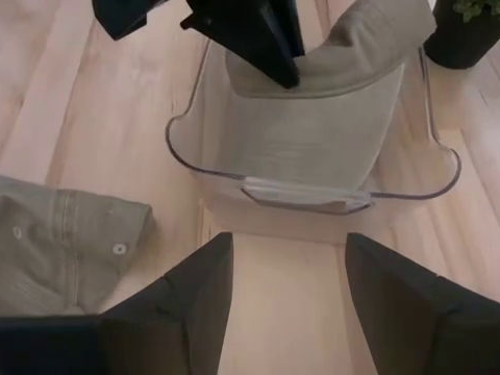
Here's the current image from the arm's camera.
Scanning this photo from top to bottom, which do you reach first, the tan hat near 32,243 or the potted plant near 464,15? the potted plant
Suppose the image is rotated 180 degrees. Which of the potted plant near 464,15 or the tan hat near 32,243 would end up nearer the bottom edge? the potted plant
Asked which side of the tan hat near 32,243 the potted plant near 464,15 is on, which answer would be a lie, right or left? left
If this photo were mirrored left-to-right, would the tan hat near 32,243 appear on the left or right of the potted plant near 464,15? right
